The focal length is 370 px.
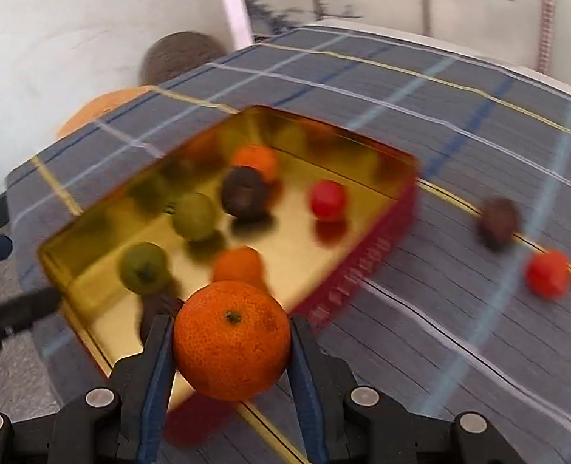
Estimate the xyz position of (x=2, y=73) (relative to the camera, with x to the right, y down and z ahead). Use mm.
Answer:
(-1140, -669, 1109)

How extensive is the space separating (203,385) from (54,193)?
1.218 feet

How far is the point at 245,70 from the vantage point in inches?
21.06

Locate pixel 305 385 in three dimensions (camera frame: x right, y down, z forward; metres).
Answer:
(0.006, 0.036, 0.084)

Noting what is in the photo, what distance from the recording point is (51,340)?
23.0 centimetres

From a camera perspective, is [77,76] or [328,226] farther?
[77,76]

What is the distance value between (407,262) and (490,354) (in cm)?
8.5

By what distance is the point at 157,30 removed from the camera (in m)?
1.481

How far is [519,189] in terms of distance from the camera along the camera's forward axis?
0.280 metres

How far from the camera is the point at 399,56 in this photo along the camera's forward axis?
508 mm

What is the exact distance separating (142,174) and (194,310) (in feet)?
0.678

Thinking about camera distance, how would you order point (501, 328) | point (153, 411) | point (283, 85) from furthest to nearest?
point (283, 85), point (501, 328), point (153, 411)

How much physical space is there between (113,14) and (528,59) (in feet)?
5.136

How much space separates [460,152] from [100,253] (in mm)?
334

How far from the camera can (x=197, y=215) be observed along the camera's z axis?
0.865ft

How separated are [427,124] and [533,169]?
0.122m

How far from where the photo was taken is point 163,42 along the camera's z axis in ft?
4.857

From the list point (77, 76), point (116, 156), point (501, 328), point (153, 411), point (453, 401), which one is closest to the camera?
point (153, 411)

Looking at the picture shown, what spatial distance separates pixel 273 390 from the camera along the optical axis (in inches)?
7.65

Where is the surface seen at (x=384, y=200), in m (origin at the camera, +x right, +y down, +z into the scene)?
(0.078, -0.025, 0.287)

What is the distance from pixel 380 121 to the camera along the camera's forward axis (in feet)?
1.233

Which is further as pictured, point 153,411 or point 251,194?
point 251,194
